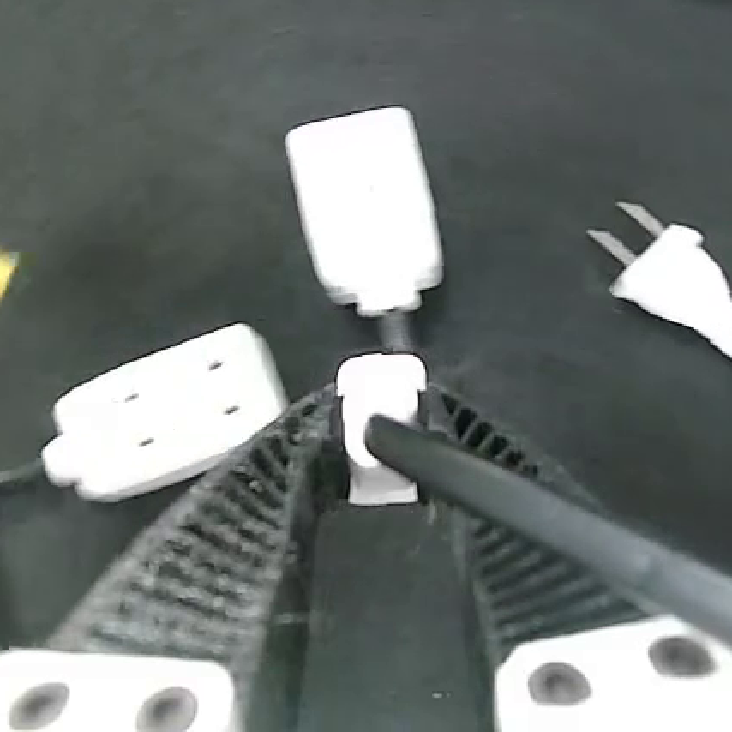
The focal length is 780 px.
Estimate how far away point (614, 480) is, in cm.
19.8
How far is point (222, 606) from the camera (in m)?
0.086
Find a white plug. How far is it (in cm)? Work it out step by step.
Pixel: (357, 167)
Edge pixels: (304, 228), (432, 201)
Span in pixels = √((432 − 304)² + (228 − 201)²) = 131 px
Real span ≈ 3.5 cm
Depth = focal length × real span / span in pixels = 780 × 3.5 / 131 = 20.8 cm
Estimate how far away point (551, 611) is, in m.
0.085
